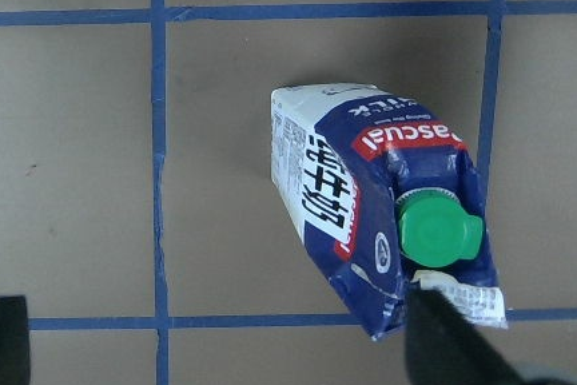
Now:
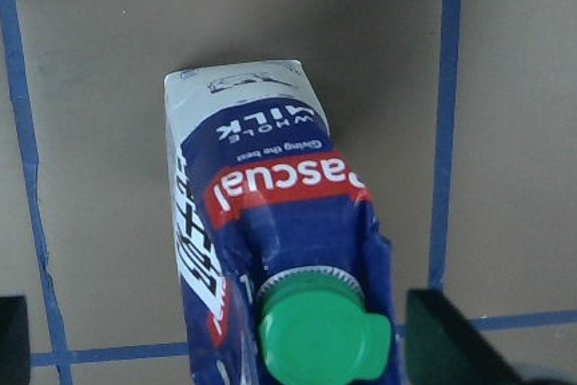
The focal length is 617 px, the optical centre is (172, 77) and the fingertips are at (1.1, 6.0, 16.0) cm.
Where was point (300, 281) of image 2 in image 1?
[424, 195]
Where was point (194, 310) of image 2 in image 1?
[319, 245]
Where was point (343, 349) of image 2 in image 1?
[453, 238]
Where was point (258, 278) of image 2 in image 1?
[396, 193]
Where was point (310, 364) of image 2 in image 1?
[431, 247]
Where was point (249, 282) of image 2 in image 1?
[392, 192]
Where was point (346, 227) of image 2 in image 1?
[452, 165]
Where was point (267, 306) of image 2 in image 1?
[404, 208]
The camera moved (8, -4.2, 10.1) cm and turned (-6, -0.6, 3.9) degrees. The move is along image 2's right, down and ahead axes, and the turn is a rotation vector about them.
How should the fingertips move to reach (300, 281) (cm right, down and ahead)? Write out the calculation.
Same point in image 1: (424, 195)
Lens distortion: small
Corrected for the turn = (424, 195) rotated by (6, 0.6, -3.9) degrees = (433, 112)
Parallax in y = 112 - 281 = -169 px
Pixels from centre = 112 - 77 = 35 px
Depth = (focal length · move down - pixels from centre · move ahead) / parallax = (617 · (-4.2) - 35 · 10.1) / (-169) = (-2591.4 - 353.5) / (-169) = -2944.9 / (-169) = 17.4 cm
Right of the camera = (x - centre x) · depth / focal length = (300 - 172) · 17.4 / 617 = 3.6 cm
Down from the camera = (y - centre y) · depth / focal length = (281 - 77) · 17.4 / 617 = 5.8 cm
From the fingertips = (right, down, depth) - fingertips = (3.6, 5.8, 17.4) - (1.1, 6.0, 16.0) = (2.5, -0.2, 1.4) cm
Between the fingers? maybe
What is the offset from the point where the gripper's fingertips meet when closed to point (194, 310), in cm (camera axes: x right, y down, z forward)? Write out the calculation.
Same point in image 1: (319, 245)
Lens distortion: small
Corrected for the turn = (319, 245) rotated by (6, 0.6, -3.9) degrees = (331, 167)
Parallax in y = 167 - 310 = -143 px
Pixels from centre = 167 - 77 = 90 px
Depth = (focal length · move down - pixels from centre · move ahead) / parallax = (617 · (-4.2) - 90 · 10.1) / (-143) = (-2591.4 - 909) / (-143) = -3500.4 / (-143) = 24.5 cm
Right of the camera = (x - centre x) · depth / focal length = (194 - 172) · 24.5 / 617 = 0.9 cm
Down from the camera = (y - centre y) · depth / focal length = (310 - 77) · 24.5 / 617 = 9.3 cm
From the fingertips = (right, down, depth) - fingertips = (0.9, 9.3, 24.5) - (1.1, 6.0, 16.0) = (-0.2, 3.3, 8.5) cm
Between the fingers? no
